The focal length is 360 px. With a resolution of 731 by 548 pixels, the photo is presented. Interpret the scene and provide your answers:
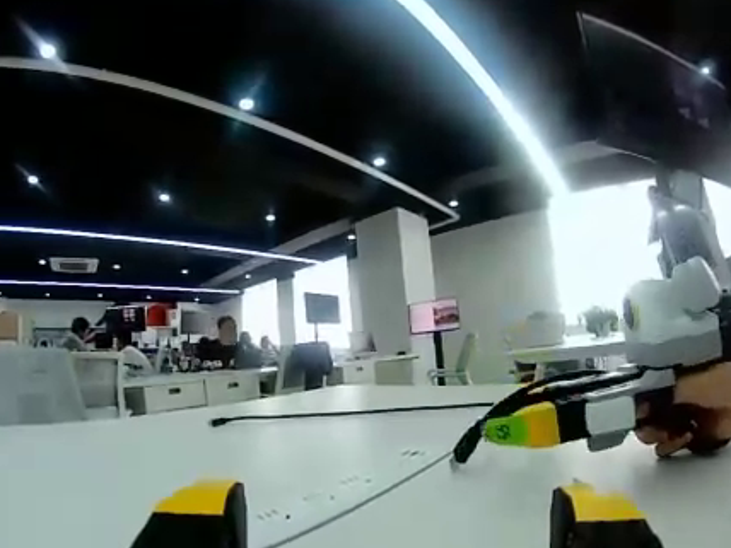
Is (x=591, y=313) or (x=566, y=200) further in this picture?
(x=566, y=200)

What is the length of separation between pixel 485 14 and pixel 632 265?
3.479 metres

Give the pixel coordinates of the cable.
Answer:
(328,413)

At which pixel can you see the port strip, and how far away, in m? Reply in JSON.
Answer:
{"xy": [328, 497], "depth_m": 0.239}

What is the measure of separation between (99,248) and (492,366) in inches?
248.40

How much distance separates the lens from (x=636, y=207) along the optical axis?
358.5cm

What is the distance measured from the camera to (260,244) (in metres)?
5.869

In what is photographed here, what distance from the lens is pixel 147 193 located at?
3.709m

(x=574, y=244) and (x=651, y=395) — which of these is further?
(x=574, y=244)

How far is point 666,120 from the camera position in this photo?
1.891ft

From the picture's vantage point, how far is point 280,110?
9.314 feet

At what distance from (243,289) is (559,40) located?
6038mm

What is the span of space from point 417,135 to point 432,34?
5.449 feet

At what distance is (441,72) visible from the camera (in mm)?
2513

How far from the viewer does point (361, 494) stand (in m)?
0.242

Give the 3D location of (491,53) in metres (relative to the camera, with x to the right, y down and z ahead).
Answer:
(0.899, -1.707, 2.262)

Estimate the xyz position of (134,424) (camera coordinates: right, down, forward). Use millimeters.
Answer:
(-434, 258, 523)

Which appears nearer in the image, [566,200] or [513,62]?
[513,62]

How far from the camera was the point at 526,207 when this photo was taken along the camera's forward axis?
189.18 inches
